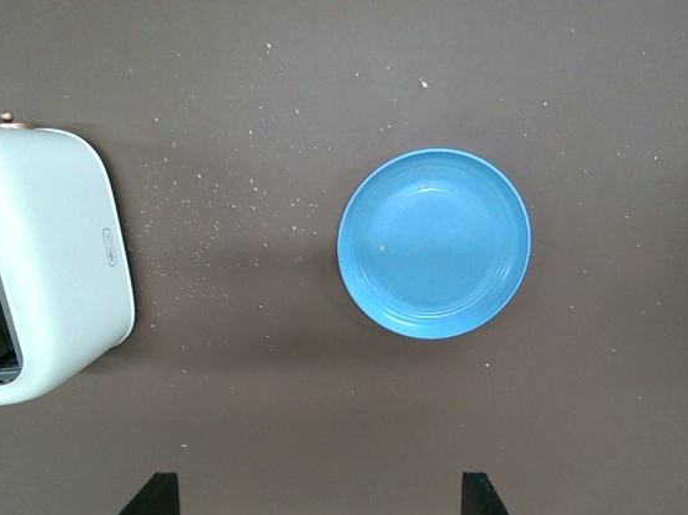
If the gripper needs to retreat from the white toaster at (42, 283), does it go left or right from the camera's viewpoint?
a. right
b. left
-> a
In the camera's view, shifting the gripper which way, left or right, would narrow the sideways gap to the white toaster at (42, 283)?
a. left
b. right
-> a
